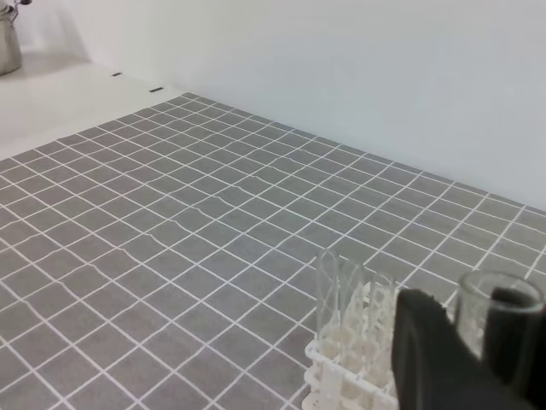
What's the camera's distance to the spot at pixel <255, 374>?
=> Close to 44.2 cm.
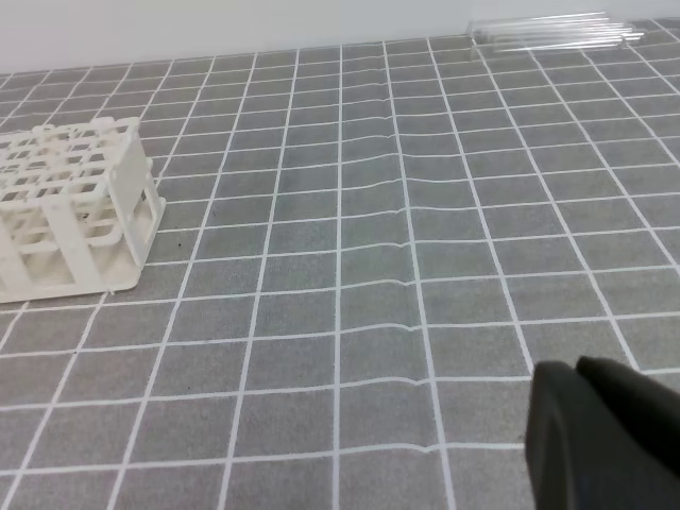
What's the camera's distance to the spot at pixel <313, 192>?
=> Close to 46.5 cm.
